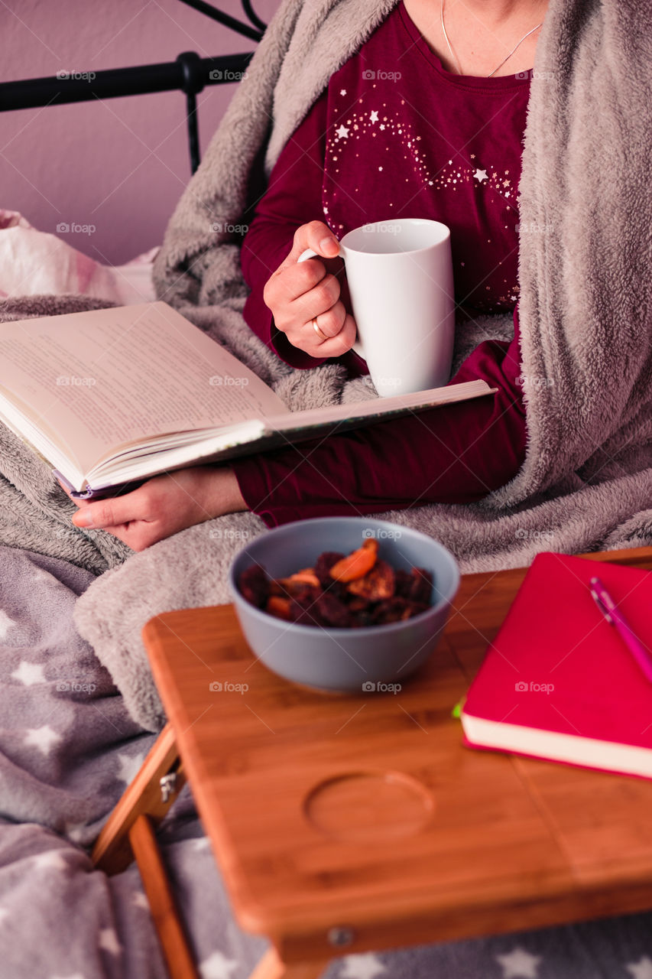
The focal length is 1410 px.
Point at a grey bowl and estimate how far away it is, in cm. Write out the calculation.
Location: (345, 644)
Opposite edges: (235, 607), (449, 605)
Size in pixels = √((449 − 235)² + (607 − 605)²) = 214 px
True size ≈ 13.1 cm
Depth = focal length × true size ÷ size in pixels = 1410 × 13.1 ÷ 214 = 86.3 cm
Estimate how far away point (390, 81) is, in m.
1.293
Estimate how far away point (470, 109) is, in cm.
124.2
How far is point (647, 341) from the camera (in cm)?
118.3
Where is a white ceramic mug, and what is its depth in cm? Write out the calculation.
Location: (400, 301)
Opposite edges: (390, 221), (414, 390)
Size in pixels = √((414 − 390)² + (390 − 221)²) = 171 px
True size ≈ 13.9 cm
Depth = focal length × true size ÷ size in pixels = 1410 × 13.9 ÷ 171 = 114.6 cm
